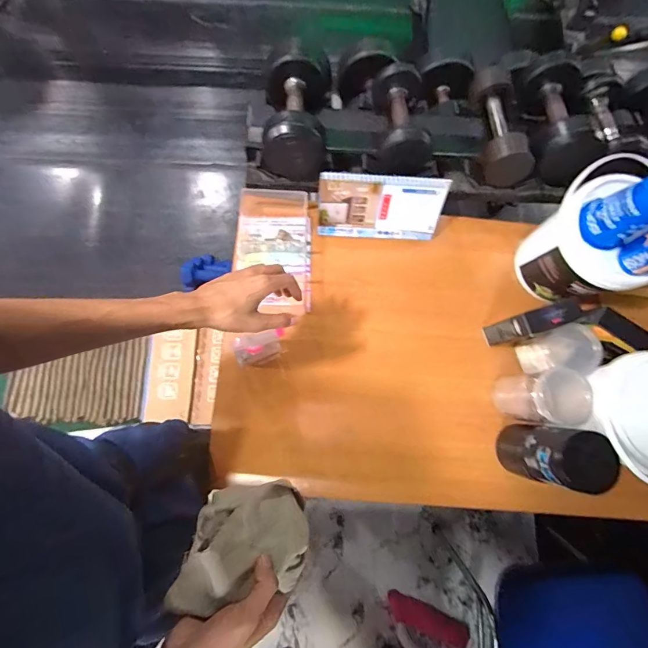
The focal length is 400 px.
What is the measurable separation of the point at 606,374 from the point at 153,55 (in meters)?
2.429

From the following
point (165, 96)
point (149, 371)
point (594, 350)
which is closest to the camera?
point (594, 350)

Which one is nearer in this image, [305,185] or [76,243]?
[305,185]

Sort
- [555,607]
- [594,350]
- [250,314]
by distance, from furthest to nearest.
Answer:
[555,607] > [594,350] > [250,314]

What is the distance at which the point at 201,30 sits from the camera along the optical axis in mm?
2071

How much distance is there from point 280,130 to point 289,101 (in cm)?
17.8

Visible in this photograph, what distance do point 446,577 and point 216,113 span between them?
223.6 cm

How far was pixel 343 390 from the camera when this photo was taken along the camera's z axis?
2.617 feet

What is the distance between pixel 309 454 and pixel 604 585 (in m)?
1.255

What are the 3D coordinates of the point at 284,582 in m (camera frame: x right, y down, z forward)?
(-0.041, 0.274, 0.423)

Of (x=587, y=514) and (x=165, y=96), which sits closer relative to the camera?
(x=587, y=514)

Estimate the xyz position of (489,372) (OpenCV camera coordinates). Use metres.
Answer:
(0.345, 0.101, 0.832)

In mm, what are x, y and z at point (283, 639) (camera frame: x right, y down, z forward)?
(-149, 1150, 1456)

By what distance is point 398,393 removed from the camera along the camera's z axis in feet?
2.627

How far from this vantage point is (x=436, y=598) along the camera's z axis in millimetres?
1534

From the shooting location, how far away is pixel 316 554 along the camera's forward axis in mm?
1532

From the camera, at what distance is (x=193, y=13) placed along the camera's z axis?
6.787 ft

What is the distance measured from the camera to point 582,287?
748 millimetres

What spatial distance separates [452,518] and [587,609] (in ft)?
1.545

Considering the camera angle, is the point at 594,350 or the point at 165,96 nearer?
the point at 594,350

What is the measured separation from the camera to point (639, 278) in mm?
673

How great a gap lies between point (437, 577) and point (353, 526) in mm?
380

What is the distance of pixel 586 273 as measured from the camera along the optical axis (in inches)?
27.64
